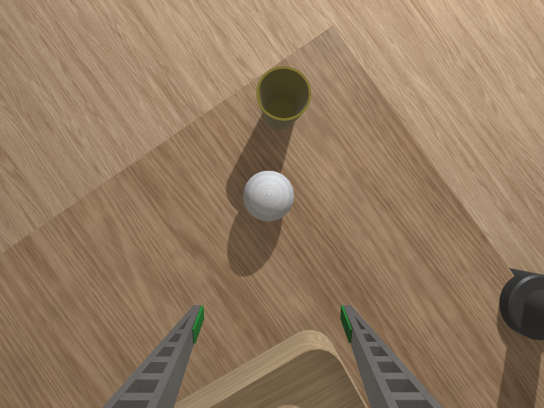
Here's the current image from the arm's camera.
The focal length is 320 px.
Q: Figure out whether pixel (521, 209) or the cup at (283, 96) is nearer the camera.
A: The cup at (283, 96)
Q: Figure out whether the ball at (268, 195) or pixel (512, 127) is nearer the camera.
A: The ball at (268, 195)
Q: Figure out whether pixel (490, 184) or pixel (438, 318) is nearer the camera.
A: Pixel (438, 318)
Q: Work out how far pixel (478, 148) is from the camera's viewpoint. Measure in cm.
A: Approx. 113 centimetres
Q: The cup at (283, 96) from pixel (531, 35), distance in cm?
A: Approx. 123 centimetres
Q: Guess how far pixel (531, 35) is from the lens. Measure in cm.
A: Approx. 115 centimetres
Q: In the actual world, the ball at (268, 195) is how far from pixel (490, 184) in cm?
A: Approx. 106 centimetres
Q: please estimate depth for pixel (245, 41)
Measure in cm.
A: Approx. 112 centimetres
